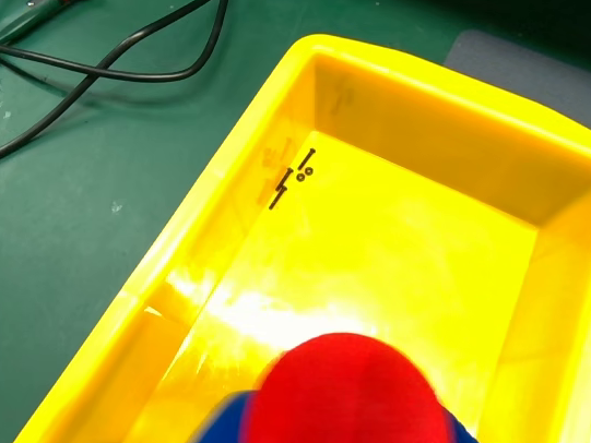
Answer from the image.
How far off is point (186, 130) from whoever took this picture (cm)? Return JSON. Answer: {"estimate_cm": 21.3}
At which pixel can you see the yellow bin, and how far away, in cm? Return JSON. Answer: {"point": [215, 187], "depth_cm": 14.7}
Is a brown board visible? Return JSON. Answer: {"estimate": false}
